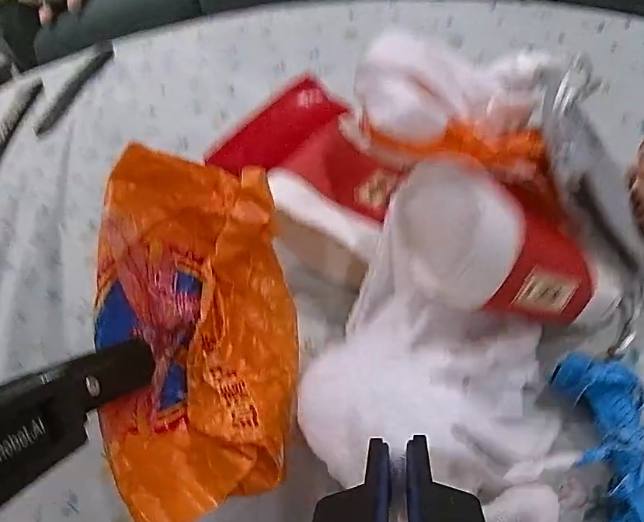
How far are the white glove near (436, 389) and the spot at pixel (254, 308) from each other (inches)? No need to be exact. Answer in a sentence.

The Euclidean distance from the white glove near (436, 389) to the spot at pixel (254, 308) measures 3 inches.

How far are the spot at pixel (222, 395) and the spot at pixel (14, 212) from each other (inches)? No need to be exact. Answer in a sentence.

The Euclidean distance from the spot at pixel (222, 395) to the spot at pixel (14, 212) measures 15 inches.

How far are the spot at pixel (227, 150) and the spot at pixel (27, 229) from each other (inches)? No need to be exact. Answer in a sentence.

The Euclidean distance from the spot at pixel (227, 150) to the spot at pixel (27, 229) measures 10 inches.

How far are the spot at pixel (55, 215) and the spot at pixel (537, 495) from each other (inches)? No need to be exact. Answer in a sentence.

The Euclidean distance from the spot at pixel (55, 215) to the spot at pixel (537, 495) measures 16 inches.

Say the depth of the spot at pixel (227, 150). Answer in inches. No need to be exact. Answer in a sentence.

From the look of it, the spot at pixel (227, 150) is 11 inches from the camera.

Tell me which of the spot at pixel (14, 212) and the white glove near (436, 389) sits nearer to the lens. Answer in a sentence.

Of the spot at pixel (14, 212) and the white glove near (436, 389), the one in front from the camera's view is the white glove near (436, 389).

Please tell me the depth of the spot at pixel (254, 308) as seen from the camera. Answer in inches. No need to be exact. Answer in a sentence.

The distance between the lens and the spot at pixel (254, 308) is 8 inches.

